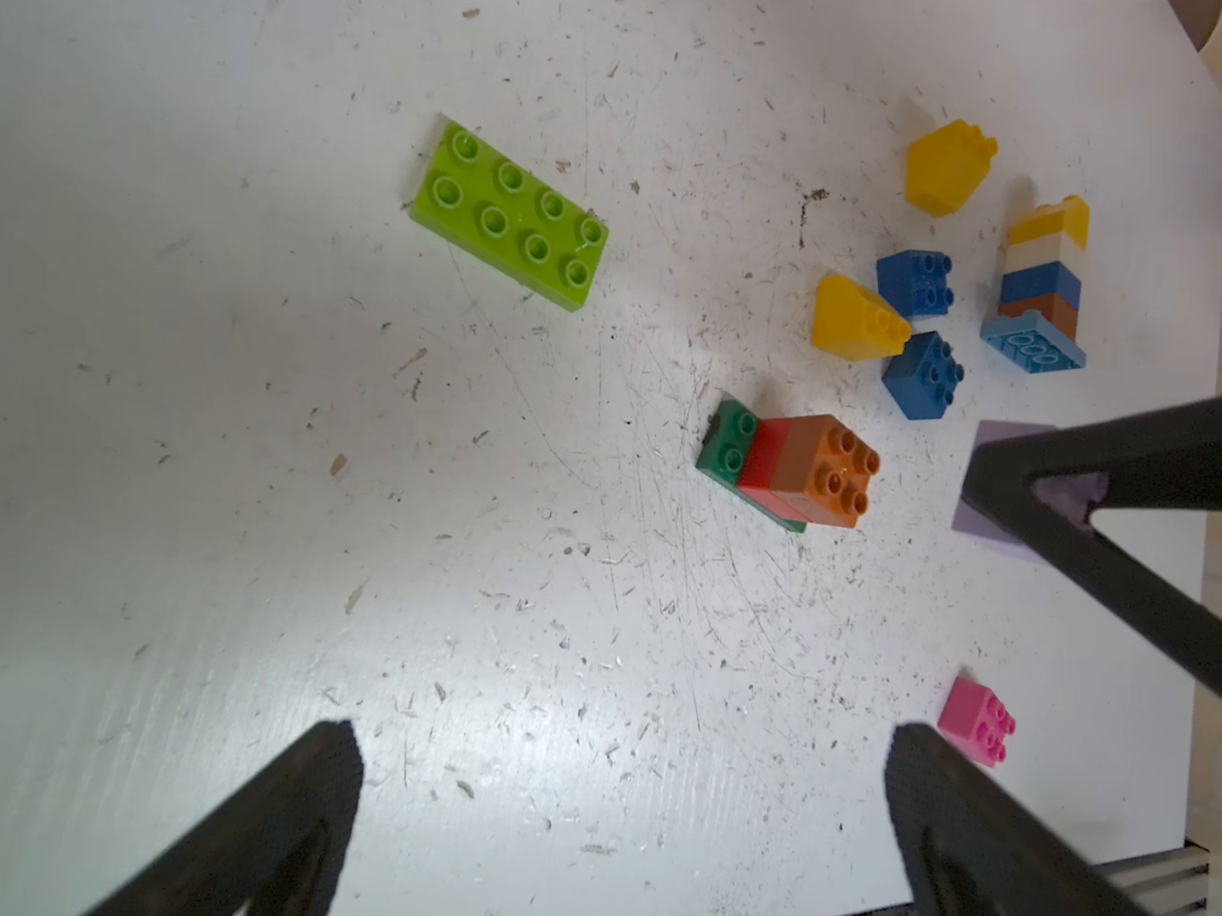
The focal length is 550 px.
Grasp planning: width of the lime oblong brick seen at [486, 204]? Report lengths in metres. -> about 0.034 metres
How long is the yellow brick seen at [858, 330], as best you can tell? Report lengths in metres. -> about 0.045 metres
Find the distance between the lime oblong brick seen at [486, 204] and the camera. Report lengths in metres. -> about 0.183 metres
